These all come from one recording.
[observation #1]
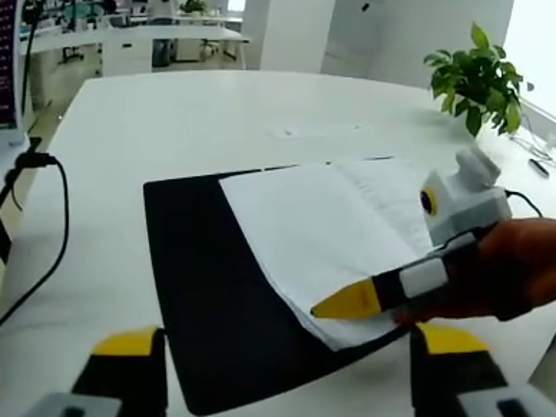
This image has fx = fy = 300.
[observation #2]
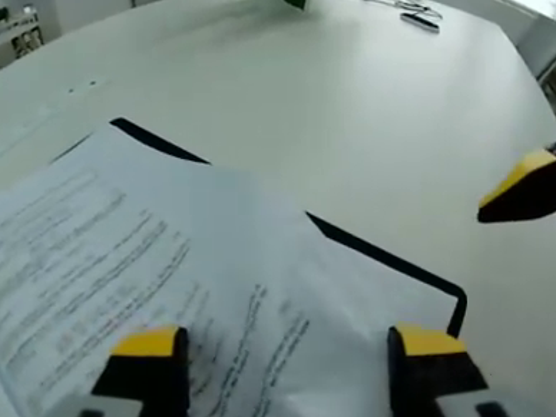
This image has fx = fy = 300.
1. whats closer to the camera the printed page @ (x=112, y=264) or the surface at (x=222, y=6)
The printed page @ (x=112, y=264).
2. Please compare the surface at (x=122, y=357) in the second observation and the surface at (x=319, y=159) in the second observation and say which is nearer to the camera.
The surface at (x=122, y=357) in the second observation.
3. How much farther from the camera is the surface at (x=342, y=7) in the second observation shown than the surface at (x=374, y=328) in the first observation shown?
39.6 centimeters.
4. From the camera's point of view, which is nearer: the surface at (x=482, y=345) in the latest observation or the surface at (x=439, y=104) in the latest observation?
The surface at (x=482, y=345) in the latest observation.
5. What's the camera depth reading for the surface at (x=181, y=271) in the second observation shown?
~14.4 centimeters.
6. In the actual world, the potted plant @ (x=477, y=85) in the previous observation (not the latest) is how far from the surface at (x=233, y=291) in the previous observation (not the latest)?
~95.7 centimeters.
